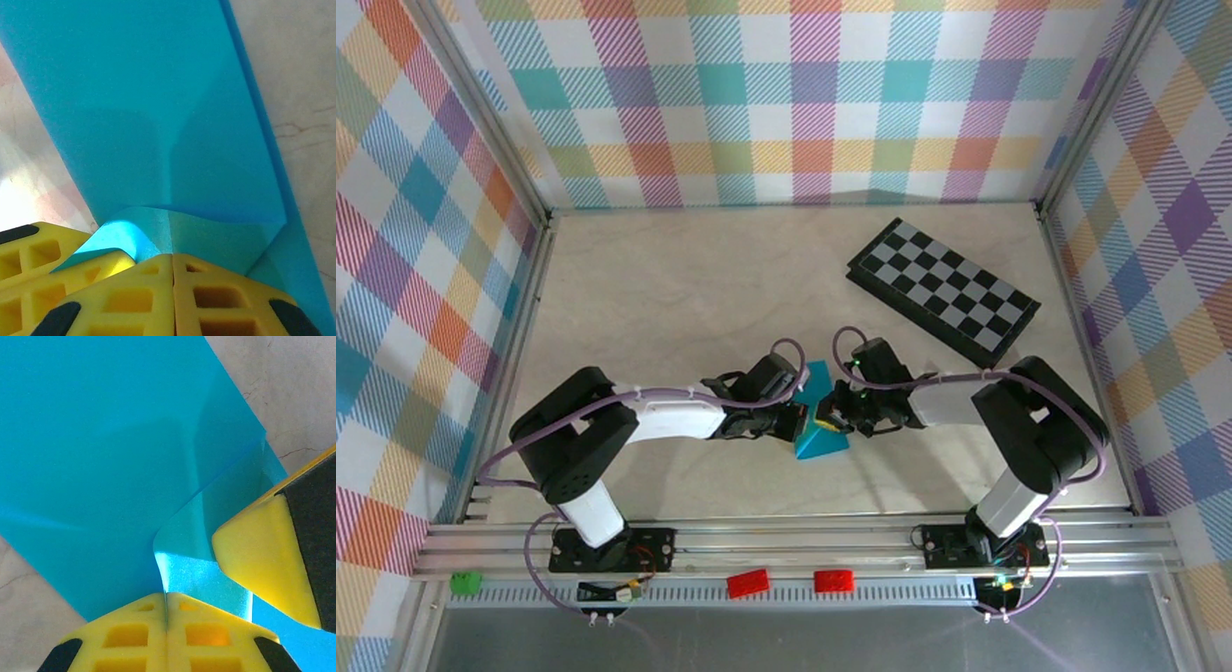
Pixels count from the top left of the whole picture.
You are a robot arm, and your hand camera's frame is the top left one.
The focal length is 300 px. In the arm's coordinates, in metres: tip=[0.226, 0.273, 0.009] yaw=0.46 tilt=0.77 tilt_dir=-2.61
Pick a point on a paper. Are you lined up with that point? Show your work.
Paper: pixel (128, 76)
Going straight down, the gripper lands at: (178, 266)
Offset right in the picture ≈ -0.013 m
Offset up in the picture ≈ 0.059 m
Picture right, in the arm's axes = (cos(yaw), sin(yaw)) = (cos(0.46), sin(0.46)) = (0.896, 0.444)
Picture up, in the arm's axes = (-sin(yaw), cos(yaw)) = (-0.444, 0.896)
Move = offset right * picture right + offset up * picture up = -0.013 * (0.896, 0.444) + 0.059 * (-0.444, 0.896) = (-0.038, 0.047) m
Goal = tip + move = (0.226, 0.273) + (-0.038, 0.047) = (0.188, 0.320) m
Length of the move = sqrt((-0.038)^2 + 0.047^2) = 0.060 m
Lined up (within 0.02 m)? 0.060 >= 0.02, so no
